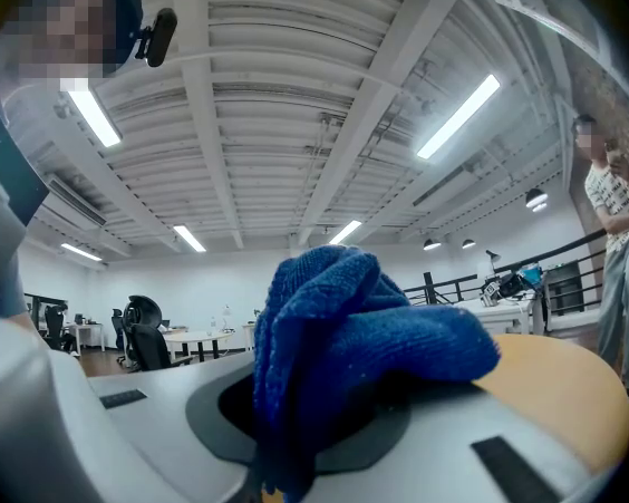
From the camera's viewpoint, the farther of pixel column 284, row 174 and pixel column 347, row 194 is pixel column 347, row 194.
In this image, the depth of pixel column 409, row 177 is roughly 2.68 m.
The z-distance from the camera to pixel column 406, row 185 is 2.90 m.
